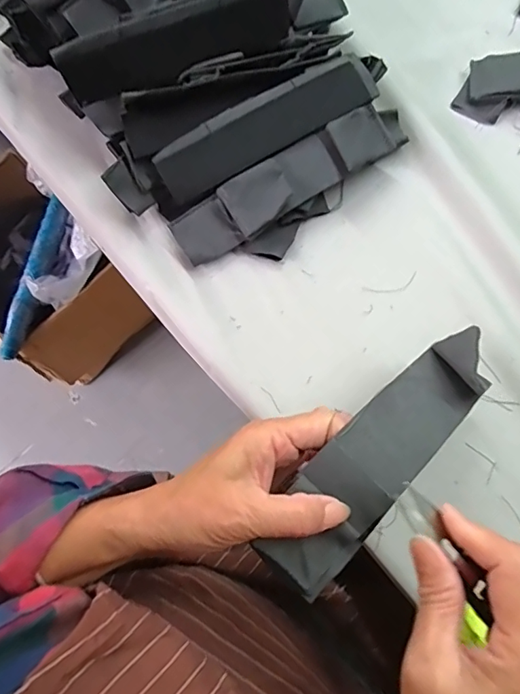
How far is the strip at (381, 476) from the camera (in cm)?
28.2
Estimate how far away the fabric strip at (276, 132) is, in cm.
41.0
